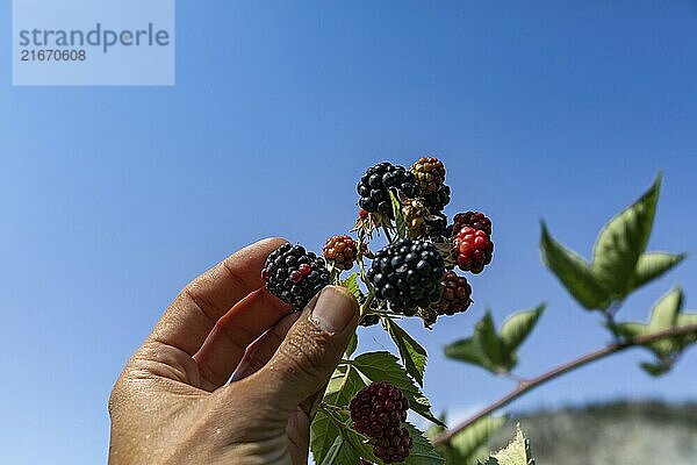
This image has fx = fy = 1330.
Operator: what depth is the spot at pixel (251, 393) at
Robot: 0.410 m.
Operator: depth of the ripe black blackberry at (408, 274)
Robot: 0.361 m.
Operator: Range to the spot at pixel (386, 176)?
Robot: 0.403 m.
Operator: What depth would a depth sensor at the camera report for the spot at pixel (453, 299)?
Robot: 0.389 m.
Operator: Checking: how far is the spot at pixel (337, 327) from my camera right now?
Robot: 0.399 m.
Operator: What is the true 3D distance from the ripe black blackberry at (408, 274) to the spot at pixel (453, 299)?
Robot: 0.032 m.
